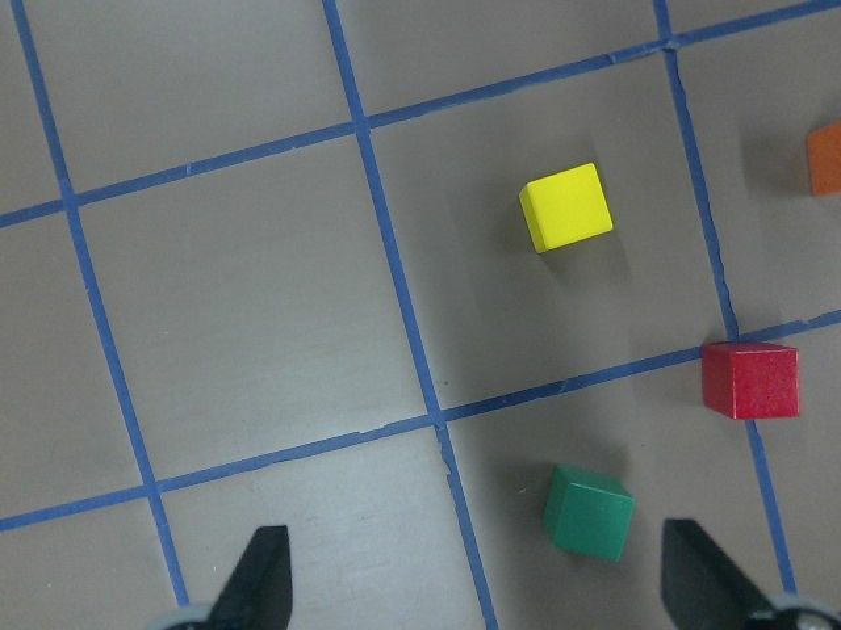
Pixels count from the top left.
Q: Is the yellow cube at (x=565, y=204) more than 30 millimetres wide, edge to edge?
A: Yes
Q: How wide does the green cube at (x=588, y=508) measure in mm? No need to be exact. Write numbers in words.
A: Fifty-nine millimetres
Q: distance camera the red block at (x=752, y=381)
Answer in mm. No need to be exact. Write numbers in words.
A: Four hundred twenty-eight millimetres
